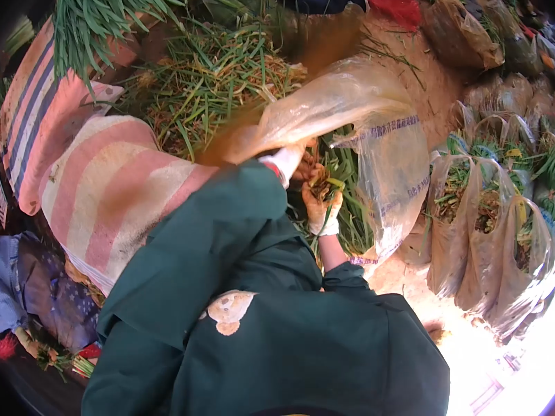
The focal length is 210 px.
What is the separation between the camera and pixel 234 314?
7.57 inches

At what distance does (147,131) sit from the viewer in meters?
0.342

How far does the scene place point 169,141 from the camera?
396 millimetres

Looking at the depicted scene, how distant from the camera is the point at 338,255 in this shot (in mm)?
423

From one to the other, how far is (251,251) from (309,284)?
12.6 centimetres

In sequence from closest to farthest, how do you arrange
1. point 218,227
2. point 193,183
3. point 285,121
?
1. point 285,121
2. point 218,227
3. point 193,183

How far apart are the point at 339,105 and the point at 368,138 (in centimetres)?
14.7

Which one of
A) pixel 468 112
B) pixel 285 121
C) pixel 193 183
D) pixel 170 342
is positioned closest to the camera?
pixel 170 342

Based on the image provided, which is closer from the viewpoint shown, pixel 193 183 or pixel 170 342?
pixel 170 342

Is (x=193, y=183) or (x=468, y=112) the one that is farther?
(x=468, y=112)

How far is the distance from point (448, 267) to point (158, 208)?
0.821 meters

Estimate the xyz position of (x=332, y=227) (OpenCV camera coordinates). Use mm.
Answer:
(112, 40, 424)

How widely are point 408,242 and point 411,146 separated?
1.502 feet

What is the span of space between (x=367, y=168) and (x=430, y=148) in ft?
2.189

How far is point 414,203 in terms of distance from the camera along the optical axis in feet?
1.416

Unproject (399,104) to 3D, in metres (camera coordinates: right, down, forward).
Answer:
(0.247, -0.212, 0.346)

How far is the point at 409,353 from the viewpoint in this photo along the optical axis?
144mm

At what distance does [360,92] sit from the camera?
264mm

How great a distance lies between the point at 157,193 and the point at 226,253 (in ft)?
0.400

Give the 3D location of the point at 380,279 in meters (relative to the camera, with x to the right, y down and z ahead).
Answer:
(0.533, 0.371, 0.967)

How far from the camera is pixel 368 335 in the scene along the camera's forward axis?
16.7 cm

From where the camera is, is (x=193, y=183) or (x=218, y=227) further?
(x=193, y=183)

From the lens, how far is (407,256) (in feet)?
2.567
